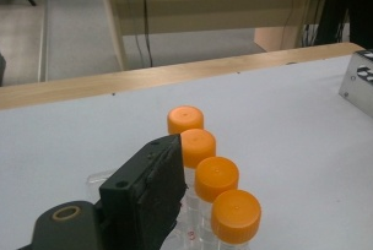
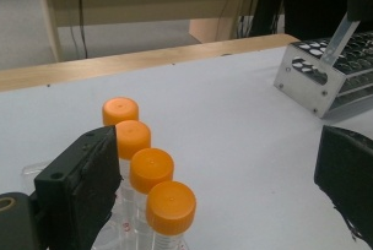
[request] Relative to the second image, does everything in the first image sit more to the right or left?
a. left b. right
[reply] b
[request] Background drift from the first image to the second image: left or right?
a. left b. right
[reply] a
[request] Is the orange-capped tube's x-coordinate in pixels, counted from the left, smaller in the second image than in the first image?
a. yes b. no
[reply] a
